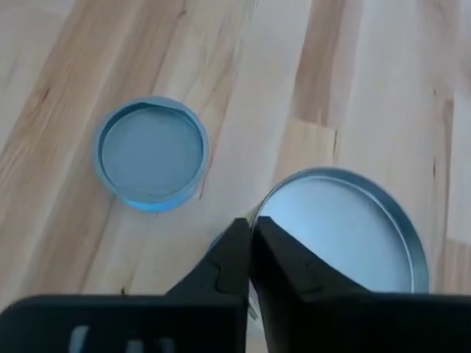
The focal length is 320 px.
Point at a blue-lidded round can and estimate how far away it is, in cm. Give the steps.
Location: (150, 153)
Opposite edges: (97, 131), (203, 173)
Span in pixels = √((203 - 97)² + (173 - 131)²) = 114 px
True span ≈ 6.5 cm
Depth = focal length × true span / span in pixels = 320 × 6.5 / 114 = 18.2 cm
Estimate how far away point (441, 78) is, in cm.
26.2
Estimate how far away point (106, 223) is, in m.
0.202
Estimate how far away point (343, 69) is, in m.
0.252
